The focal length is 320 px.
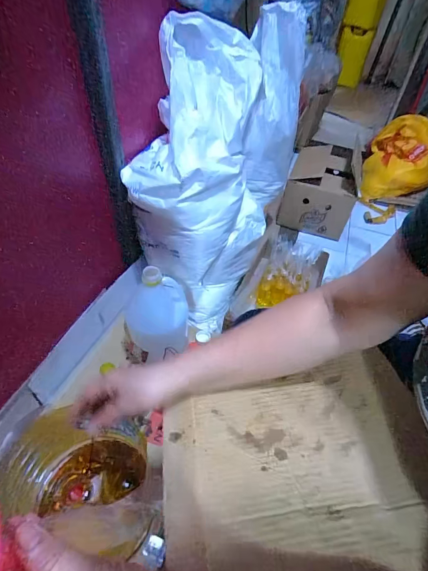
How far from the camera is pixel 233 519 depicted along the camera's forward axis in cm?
29.1

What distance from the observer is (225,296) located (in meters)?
0.943

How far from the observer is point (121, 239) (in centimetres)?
87.3

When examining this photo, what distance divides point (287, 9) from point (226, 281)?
0.658 metres

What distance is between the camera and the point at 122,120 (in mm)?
888

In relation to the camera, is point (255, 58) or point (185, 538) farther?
point (255, 58)

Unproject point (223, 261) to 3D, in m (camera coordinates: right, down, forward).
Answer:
(0.028, -0.063, 0.859)

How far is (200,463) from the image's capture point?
0.333 meters

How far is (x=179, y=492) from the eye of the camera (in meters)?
0.315

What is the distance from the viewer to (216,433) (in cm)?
35.6

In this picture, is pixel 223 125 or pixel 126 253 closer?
pixel 223 125

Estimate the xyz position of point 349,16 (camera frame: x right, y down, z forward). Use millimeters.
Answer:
(894, -1759, 2117)

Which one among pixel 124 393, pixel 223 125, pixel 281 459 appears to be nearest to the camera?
pixel 281 459

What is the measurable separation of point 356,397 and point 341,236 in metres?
0.959

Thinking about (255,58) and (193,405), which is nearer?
(193,405)

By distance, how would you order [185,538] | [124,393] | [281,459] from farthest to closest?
[124,393], [281,459], [185,538]

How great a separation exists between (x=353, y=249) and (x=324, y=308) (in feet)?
3.493

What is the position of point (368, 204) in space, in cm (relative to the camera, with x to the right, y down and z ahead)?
(72.0, -37.2, 147.4)

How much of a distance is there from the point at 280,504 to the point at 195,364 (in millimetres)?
160

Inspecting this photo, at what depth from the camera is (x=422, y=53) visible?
4.667 feet

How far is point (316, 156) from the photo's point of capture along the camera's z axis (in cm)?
128.2

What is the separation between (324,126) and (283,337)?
188.8cm
